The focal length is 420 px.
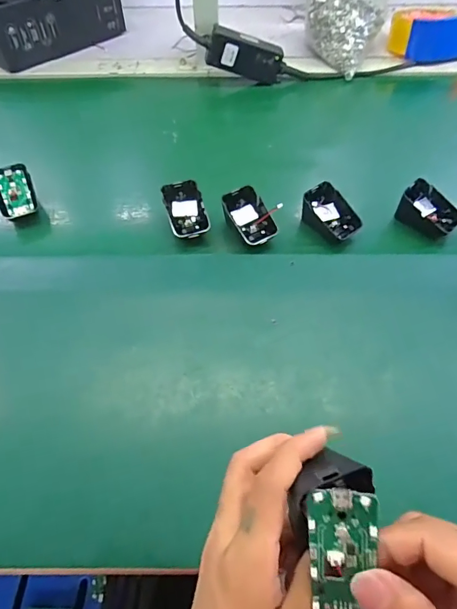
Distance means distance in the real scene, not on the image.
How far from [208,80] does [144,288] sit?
455mm

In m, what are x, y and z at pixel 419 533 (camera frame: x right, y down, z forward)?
(0.084, 0.101, 0.187)

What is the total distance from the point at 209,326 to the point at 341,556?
10.05 inches

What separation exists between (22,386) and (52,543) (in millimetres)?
137

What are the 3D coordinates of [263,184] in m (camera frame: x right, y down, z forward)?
(0.065, -0.222, 0.784)

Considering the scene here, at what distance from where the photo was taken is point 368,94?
2.493 ft

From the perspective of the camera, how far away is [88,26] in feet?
2.462

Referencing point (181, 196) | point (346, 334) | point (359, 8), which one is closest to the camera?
point (346, 334)

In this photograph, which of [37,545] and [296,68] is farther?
[296,68]

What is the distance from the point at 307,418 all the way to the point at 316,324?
0.094m

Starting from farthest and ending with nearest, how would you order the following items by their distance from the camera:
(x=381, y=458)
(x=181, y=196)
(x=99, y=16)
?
(x=99, y=16) → (x=181, y=196) → (x=381, y=458)

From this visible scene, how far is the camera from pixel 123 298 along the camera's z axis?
441 mm

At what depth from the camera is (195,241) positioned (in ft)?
1.633

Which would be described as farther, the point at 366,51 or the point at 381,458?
the point at 366,51

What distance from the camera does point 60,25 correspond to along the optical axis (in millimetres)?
717

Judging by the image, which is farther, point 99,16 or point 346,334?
point 99,16

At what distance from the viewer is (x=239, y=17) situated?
0.862m

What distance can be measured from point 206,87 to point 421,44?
36.6cm

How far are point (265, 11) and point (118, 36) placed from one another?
0.990 ft

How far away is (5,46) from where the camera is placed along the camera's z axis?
674 mm

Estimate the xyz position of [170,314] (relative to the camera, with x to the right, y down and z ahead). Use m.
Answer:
(-0.059, 0.010, 0.430)

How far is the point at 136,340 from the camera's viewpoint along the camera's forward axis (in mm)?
412

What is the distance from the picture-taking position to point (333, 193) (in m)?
0.488
